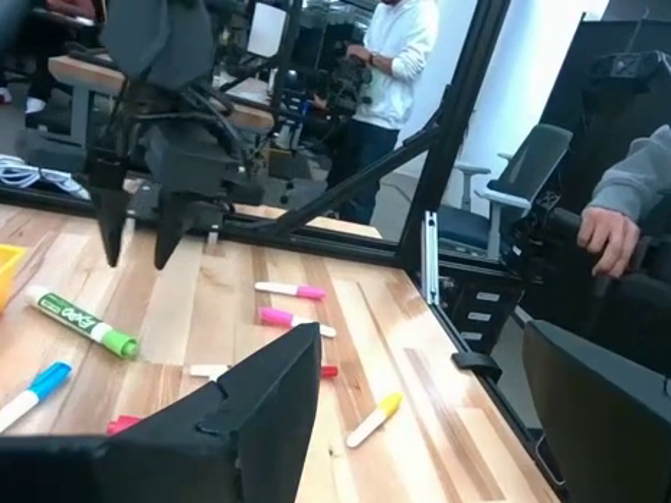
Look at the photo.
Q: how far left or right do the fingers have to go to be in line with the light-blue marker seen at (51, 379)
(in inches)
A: left by 10.2
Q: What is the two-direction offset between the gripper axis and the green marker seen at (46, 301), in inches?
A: left by 12.5, then down by 4.7
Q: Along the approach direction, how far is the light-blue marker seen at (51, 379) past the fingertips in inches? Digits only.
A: 7.7
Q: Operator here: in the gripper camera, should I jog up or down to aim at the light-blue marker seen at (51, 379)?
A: down
